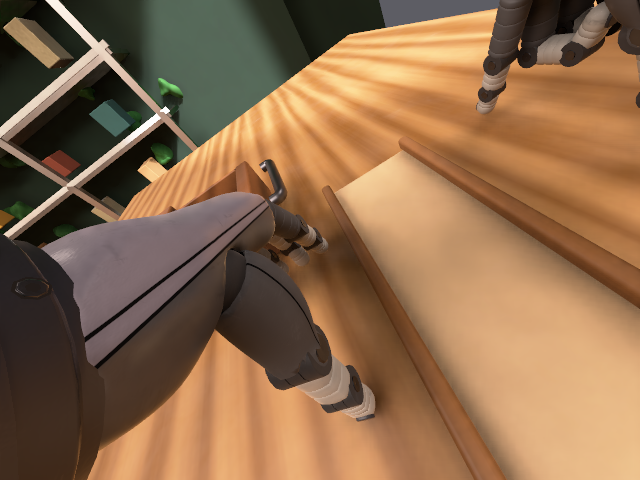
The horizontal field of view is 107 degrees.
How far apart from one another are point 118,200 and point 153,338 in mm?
3577

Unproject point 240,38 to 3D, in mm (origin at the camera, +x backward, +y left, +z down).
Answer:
(-2235, 751, -1904)

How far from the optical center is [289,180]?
35.5 cm

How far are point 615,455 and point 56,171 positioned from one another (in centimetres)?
322.8

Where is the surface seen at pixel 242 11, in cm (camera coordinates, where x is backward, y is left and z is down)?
(-213.4, 69.9, -206.1)

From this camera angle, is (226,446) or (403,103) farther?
(403,103)

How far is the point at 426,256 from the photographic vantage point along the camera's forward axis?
0.156 metres

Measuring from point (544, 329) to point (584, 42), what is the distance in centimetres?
17.8

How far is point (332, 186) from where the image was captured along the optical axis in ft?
0.947

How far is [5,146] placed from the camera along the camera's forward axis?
6.127 ft

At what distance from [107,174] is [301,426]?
134.95 inches

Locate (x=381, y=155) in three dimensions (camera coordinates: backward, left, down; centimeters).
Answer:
(-27.9, -7.2, -10.0)

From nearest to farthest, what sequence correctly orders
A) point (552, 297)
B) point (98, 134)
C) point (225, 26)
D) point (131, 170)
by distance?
point (552, 297), point (225, 26), point (98, 134), point (131, 170)

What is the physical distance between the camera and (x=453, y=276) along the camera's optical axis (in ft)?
0.458

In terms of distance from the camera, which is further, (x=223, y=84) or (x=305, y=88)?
(x=223, y=84)

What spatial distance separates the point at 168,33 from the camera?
207.8cm

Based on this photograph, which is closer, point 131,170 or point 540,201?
point 540,201

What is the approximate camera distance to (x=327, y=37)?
278.6cm

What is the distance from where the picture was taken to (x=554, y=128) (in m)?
0.186

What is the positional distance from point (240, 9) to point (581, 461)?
10.064ft

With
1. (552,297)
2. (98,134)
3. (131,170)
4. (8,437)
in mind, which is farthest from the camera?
(131,170)

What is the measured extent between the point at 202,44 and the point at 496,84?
9.443ft

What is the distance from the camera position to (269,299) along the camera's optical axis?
0.249 ft
